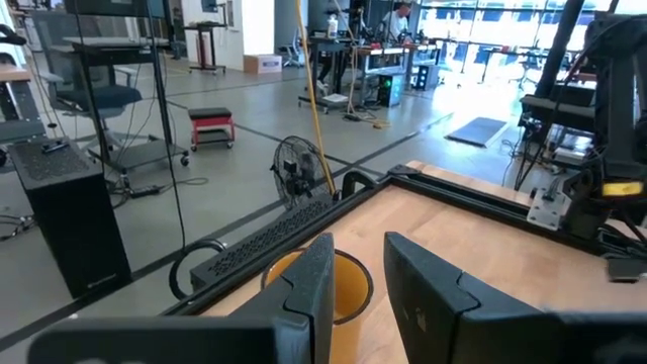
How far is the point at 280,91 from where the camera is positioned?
5608 mm

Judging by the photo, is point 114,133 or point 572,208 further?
point 114,133

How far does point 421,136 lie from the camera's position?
3.907 meters

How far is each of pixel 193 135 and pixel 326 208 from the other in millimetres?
2842

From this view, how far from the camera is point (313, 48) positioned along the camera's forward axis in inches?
182.39

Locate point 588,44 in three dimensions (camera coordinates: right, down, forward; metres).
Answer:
(0.443, -0.238, 0.547)

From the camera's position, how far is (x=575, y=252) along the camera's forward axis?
0.568 meters

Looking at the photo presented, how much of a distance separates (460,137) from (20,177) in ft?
12.668

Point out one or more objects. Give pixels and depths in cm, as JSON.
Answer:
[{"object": "cup", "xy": [343, 283], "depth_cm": 37.6}]

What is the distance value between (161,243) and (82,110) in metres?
1.493

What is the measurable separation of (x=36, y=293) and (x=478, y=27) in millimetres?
5684

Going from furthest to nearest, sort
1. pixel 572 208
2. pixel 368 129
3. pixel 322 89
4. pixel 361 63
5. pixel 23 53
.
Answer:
1. pixel 322 89
2. pixel 361 63
3. pixel 368 129
4. pixel 23 53
5. pixel 572 208

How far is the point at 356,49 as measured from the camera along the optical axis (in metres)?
4.656

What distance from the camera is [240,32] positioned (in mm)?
6132

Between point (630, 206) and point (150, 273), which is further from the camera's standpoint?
point (150, 273)

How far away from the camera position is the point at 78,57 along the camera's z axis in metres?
2.236

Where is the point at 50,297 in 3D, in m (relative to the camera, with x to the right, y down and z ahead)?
(-1.294, 0.530, 1.524)

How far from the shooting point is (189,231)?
2017 mm
